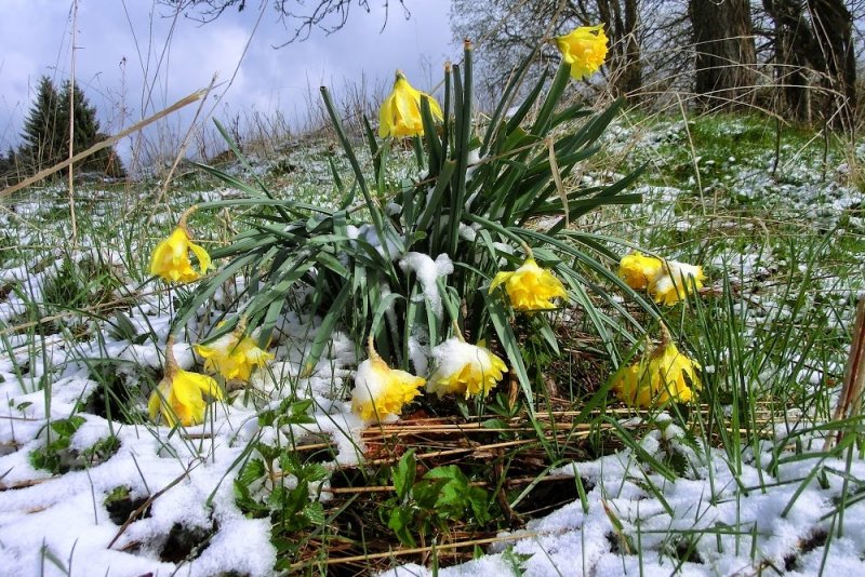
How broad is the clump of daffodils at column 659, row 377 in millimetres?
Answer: About 75 mm.
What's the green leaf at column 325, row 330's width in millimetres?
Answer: About 13 mm.
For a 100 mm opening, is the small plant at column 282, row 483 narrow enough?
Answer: Yes.
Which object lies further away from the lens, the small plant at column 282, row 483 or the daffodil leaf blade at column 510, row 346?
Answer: The daffodil leaf blade.
